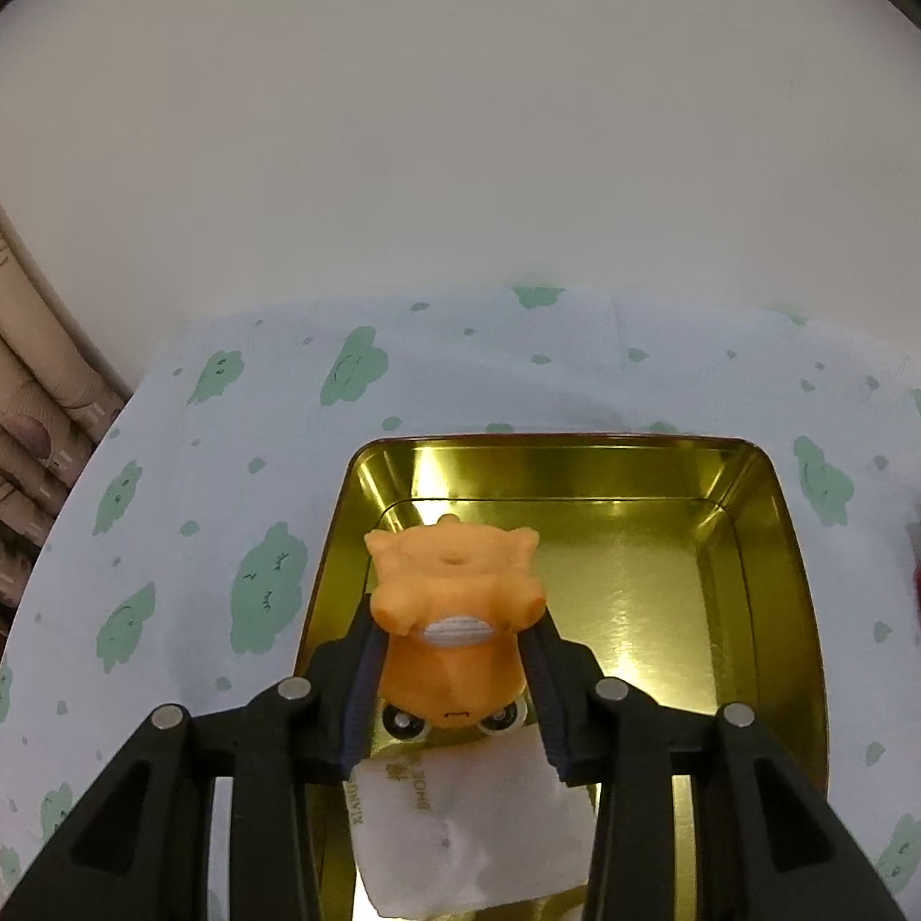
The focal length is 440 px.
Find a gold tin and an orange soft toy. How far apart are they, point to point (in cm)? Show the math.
Gold tin: pixel (776, 567), depth ~ 13.1 cm
Orange soft toy: pixel (450, 603), depth ~ 9.9 cm
Offset in the image plane ~ 12.6 cm
Depth offset = 13.1 - 9.9 = 3.2 cm
Total distance = sqrt(offset in the image plane**2 + depth offset**2) = sqrt(12.6**2 + 3.2**2) = 13.0 cm
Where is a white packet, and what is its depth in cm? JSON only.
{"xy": [479, 837], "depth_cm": 10.6}
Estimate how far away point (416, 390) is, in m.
0.258
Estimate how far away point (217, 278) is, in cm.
33.5
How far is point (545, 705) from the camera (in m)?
0.075
